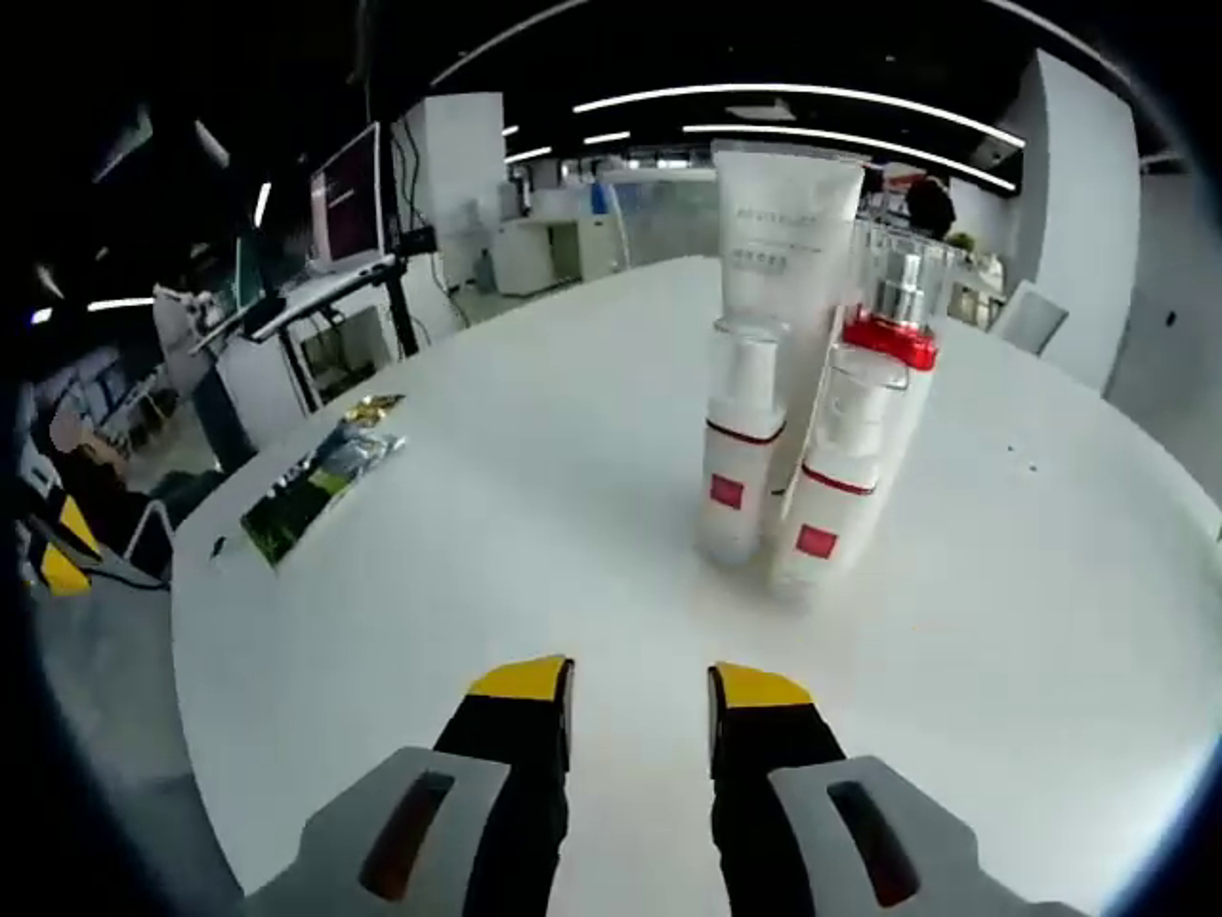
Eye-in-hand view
[INFO] the bottle at column 745, row 425 measured width (inches): 1.1
